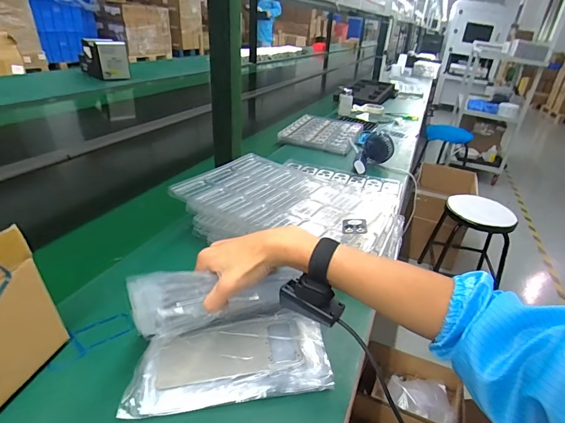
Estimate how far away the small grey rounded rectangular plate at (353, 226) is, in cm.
56.9
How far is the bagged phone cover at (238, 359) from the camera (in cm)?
41.2
